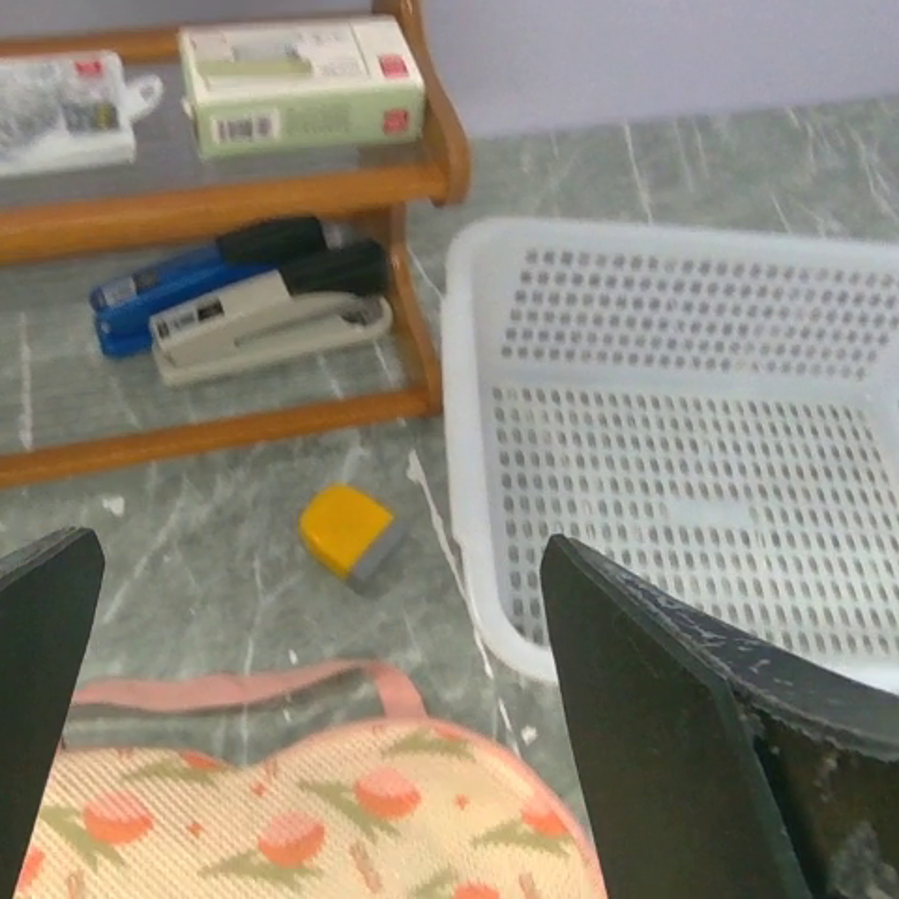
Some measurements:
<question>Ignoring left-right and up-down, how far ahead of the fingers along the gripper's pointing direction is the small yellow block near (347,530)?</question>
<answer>about 0.167 m</answer>
